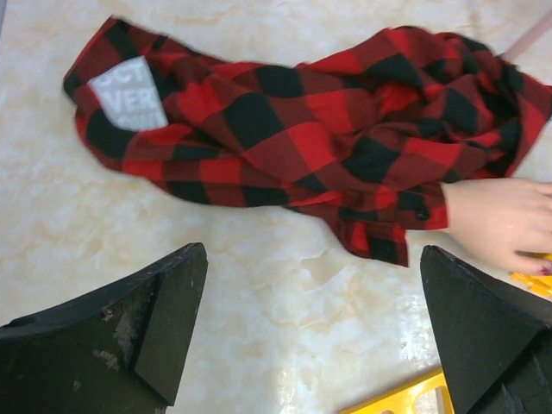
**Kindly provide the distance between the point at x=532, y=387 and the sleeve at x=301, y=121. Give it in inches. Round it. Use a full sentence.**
The point at x=532, y=387 and the sleeve at x=301, y=121 sit about 10in from each other.

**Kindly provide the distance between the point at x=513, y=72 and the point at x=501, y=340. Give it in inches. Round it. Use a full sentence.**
The point at x=513, y=72 and the point at x=501, y=340 sit about 16in from each other.

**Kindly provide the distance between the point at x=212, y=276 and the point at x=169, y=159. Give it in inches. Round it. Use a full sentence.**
The point at x=212, y=276 and the point at x=169, y=159 sit about 4in from each other.

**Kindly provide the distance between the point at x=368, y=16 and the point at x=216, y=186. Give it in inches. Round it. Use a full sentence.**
The point at x=368, y=16 and the point at x=216, y=186 sit about 11in from each other.

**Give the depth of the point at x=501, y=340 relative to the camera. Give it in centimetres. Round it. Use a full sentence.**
In camera coordinates, the point at x=501, y=340 has a depth of 8cm.

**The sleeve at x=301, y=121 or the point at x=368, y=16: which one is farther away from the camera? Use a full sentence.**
Of the sleeve at x=301, y=121 and the point at x=368, y=16, the one with the larger depth is the point at x=368, y=16.

